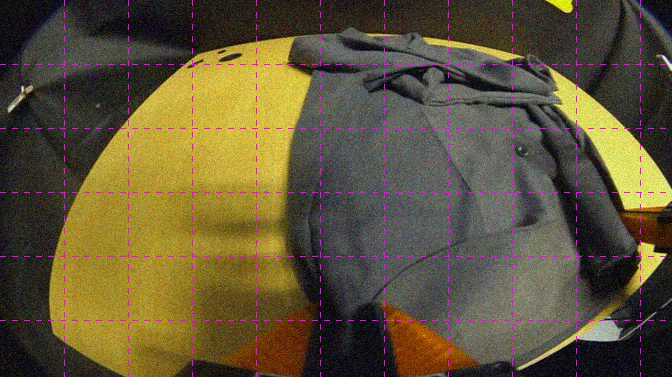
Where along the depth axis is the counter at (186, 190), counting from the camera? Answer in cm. 20.1 centimeters
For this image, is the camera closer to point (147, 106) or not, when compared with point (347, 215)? no
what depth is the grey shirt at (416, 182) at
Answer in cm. 18.6 centimeters
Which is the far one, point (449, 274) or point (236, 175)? point (236, 175)
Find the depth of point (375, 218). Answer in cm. 16.6 centimeters
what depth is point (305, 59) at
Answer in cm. 33.3 centimeters
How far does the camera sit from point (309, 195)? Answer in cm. 18.0 centimeters
